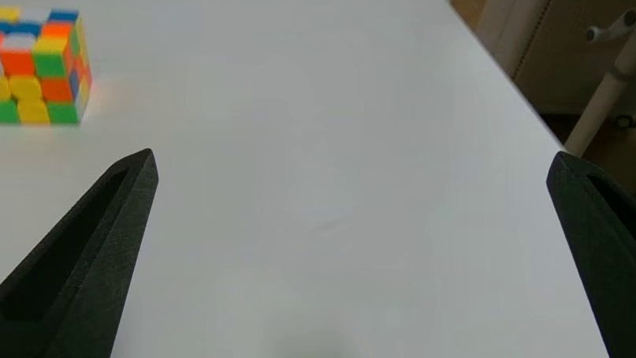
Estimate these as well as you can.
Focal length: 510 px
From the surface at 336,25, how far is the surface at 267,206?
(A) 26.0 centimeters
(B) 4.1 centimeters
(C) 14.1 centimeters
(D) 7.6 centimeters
A
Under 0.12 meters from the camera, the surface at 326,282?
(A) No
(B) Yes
A
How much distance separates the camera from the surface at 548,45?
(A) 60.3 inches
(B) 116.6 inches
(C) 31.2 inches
A
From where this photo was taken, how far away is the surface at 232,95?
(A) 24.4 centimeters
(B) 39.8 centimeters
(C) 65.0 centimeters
B
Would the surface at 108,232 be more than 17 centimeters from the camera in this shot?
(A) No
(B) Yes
A
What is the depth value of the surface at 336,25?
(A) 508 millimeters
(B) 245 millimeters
A
